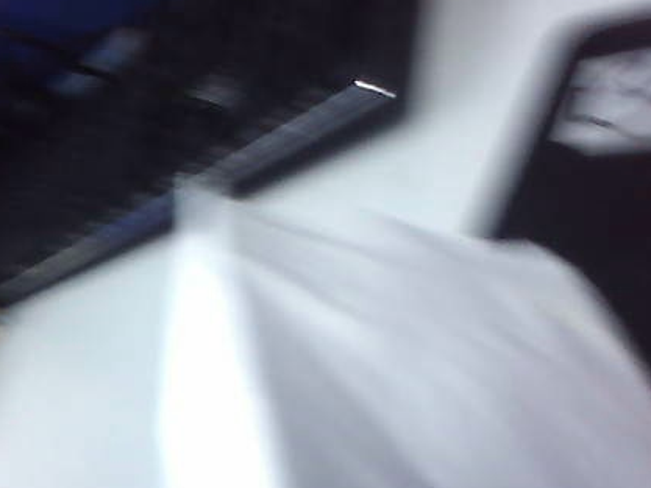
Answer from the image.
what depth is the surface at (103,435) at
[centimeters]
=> about 31.7 centimeters
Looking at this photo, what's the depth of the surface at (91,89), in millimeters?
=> about 465 millimeters
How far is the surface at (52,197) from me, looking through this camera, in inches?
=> about 17.0 inches
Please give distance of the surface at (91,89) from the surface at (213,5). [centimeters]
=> about 13.2 centimeters
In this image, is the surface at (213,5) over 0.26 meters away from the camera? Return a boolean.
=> true
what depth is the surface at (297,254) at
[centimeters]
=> about 29.2 centimeters
